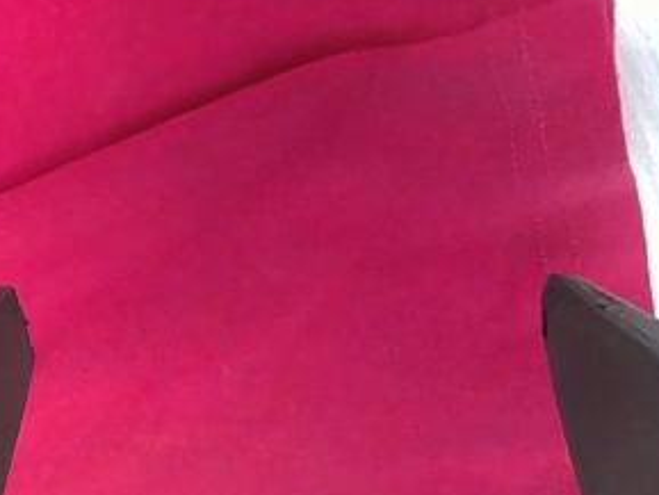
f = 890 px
Depth reading at the surface at (270,183)? Roughly is fine.
=> Approx. 21 centimeters.
What's the camera depth reading for the surface at (213,464)? Roughly is fine.
=> Approx. 24 centimeters.
Can you tell how far the surface at (527,252) is from the camera? Roughly is fine.
=> Approx. 21 centimeters.
What depth would a depth sensor at the camera report for the surface at (393,295)? Roughly is fine.
=> Approx. 22 centimeters.
please estimate depth for the surface at (327,49)
Roughly is fine.
=> Approx. 20 centimeters.
which one is more distant the surface at (156,466) or the surface at (498,222)
=> The surface at (156,466).
Estimate the true distance between the surface at (156,466) and the surface at (327,49). Roughly is fine.
=> Approx. 12 centimeters.
Please determine how far apart the surface at (498,222) and the surface at (393,295) are. Roughly is fine.
=> Approx. 3 centimeters.
